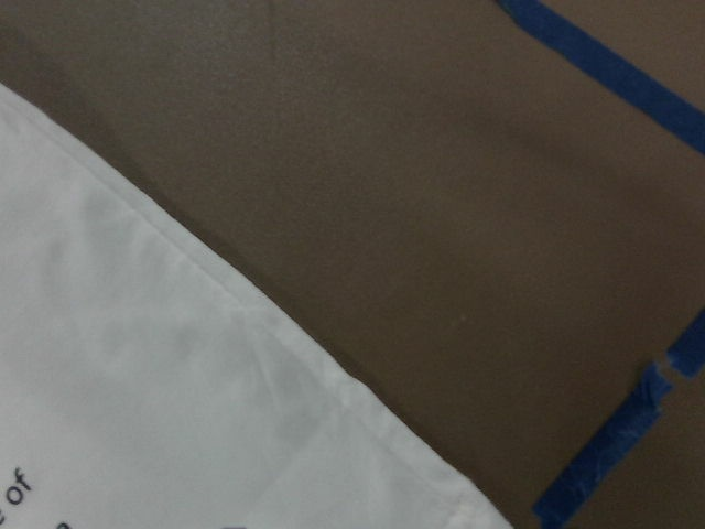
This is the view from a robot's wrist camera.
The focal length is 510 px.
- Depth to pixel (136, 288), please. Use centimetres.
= 17.7
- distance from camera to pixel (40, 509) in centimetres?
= 17.8
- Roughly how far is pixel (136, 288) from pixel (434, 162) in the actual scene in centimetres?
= 11.0
